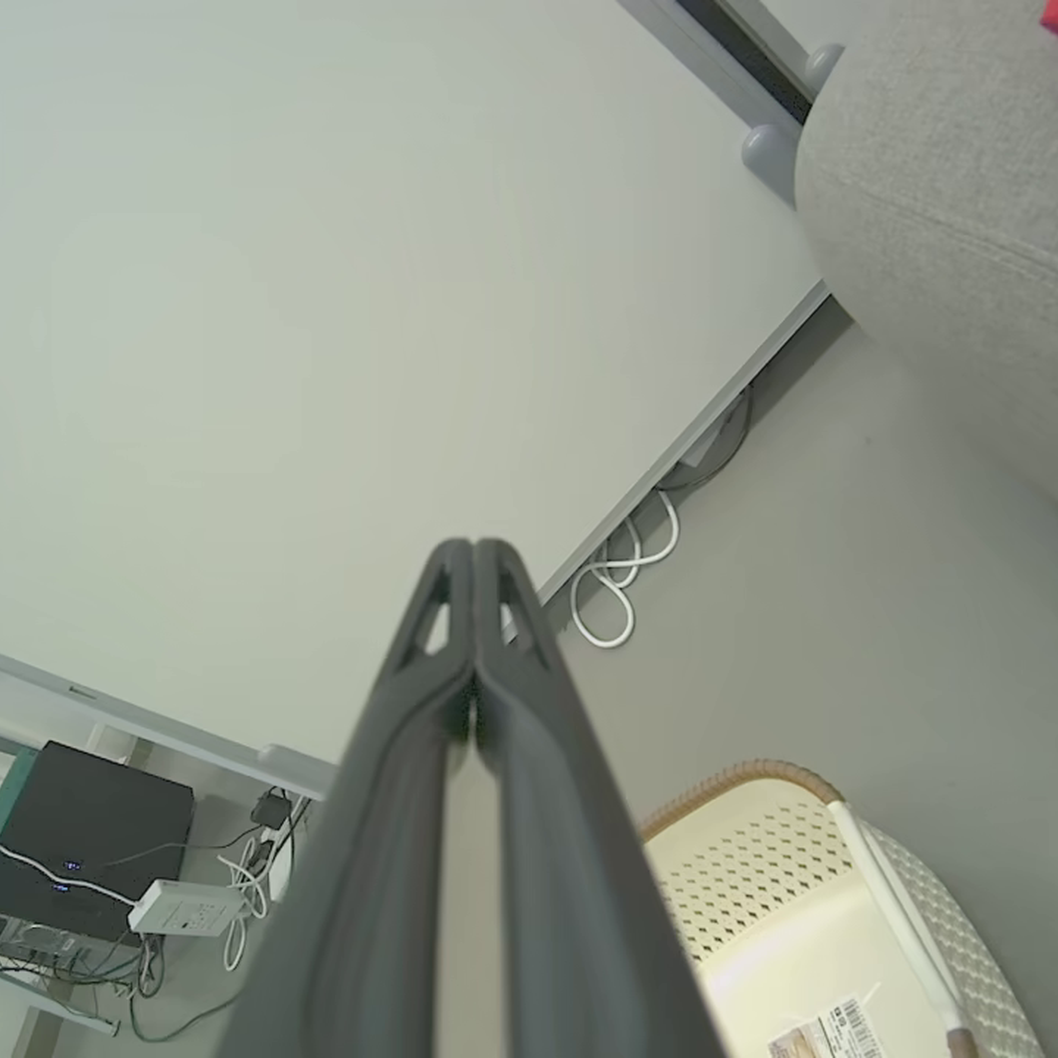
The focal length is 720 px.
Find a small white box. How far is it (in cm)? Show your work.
Position in the image: (181, 908)
Edge pixels: (136, 906), (241, 909)
Span in the image = √((241 − 136)² + (909 − 906)²) = 105 px
Actual span ≈ 20.0 cm
Depth = focal length × actual span ÷ span in the image = 720 × 20.0 ÷ 105 = 137.1 cm
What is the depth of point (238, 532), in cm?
81.8
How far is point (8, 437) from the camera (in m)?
0.73
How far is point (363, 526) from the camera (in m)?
0.83
